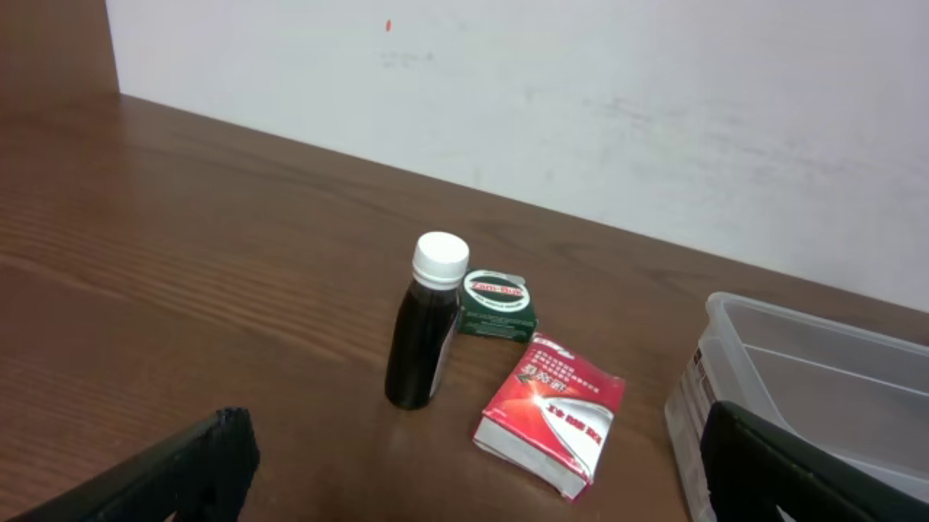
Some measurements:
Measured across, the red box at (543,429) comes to 66 mm.
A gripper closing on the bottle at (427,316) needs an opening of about 36 mm.
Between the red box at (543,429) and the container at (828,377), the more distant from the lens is the container.
